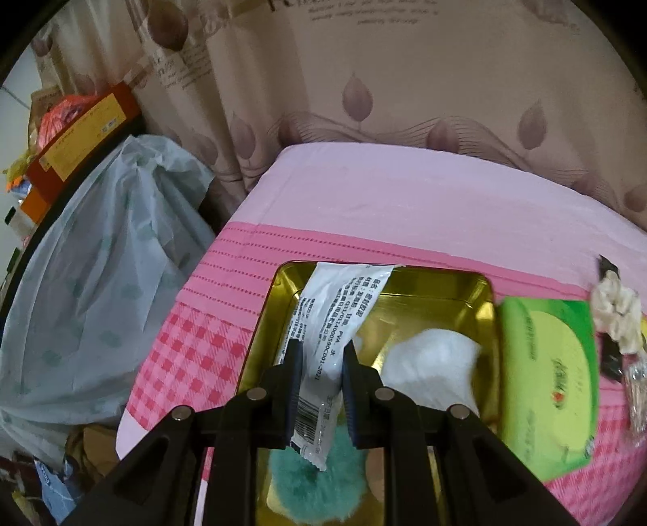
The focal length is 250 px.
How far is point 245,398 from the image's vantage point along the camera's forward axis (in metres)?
0.07

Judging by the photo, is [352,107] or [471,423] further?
[352,107]

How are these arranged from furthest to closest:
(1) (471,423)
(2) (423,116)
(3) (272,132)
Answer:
(3) (272,132) → (2) (423,116) → (1) (471,423)

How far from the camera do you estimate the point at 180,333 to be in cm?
24.5

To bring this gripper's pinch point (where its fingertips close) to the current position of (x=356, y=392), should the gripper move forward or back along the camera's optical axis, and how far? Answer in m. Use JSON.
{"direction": "back", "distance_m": 0.053}

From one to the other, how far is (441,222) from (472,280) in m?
0.11

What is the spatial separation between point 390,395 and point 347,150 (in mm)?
383

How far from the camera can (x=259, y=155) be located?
1.315 feet

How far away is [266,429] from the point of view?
0.208 ft

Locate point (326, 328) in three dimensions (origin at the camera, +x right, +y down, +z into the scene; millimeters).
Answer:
(3, 25, 117)

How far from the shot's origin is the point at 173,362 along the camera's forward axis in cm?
22.6

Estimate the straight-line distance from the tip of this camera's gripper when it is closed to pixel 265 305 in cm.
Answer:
6.8

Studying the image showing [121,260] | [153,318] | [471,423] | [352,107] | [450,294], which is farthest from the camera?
[153,318]

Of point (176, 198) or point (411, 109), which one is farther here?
point (176, 198)

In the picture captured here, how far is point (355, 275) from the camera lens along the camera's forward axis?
12.5 cm

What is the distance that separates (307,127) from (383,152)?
0.16 meters

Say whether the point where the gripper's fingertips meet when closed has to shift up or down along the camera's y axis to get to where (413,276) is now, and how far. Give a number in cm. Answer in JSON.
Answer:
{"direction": "up", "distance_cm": 3.5}

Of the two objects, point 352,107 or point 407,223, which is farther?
point 352,107

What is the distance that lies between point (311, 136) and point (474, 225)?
0.33 m

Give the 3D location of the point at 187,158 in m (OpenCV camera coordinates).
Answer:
(-0.357, -0.319, 0.550)

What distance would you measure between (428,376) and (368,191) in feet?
0.78

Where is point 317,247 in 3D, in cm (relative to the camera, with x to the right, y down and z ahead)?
(-0.1, -3.2, 26.8)

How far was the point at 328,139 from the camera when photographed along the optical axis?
16.05 inches

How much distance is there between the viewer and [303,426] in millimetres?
102

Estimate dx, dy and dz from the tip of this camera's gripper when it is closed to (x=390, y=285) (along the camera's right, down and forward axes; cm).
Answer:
(6.0, -2.7, 7.2)

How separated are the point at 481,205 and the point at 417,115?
17.6 centimetres

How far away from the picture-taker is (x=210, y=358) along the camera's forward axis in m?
0.22
